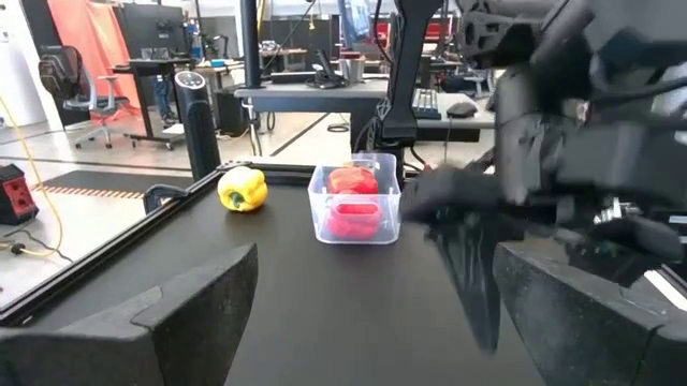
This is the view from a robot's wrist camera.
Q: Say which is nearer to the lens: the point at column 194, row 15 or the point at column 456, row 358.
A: Between the point at column 194, row 15 and the point at column 456, row 358, the lens is nearest to the point at column 456, row 358.
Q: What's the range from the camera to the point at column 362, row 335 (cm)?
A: From the look of it, the point at column 362, row 335 is 35.0cm from the camera.
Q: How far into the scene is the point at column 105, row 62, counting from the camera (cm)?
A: The camera is separated from the point at column 105, row 62 by 452.0cm.
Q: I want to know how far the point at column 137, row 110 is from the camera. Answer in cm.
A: The point at column 137, row 110 is at a depth of 457.2cm.
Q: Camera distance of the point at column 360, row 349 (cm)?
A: The z-distance from the camera to the point at column 360, row 349 is 33.4cm.
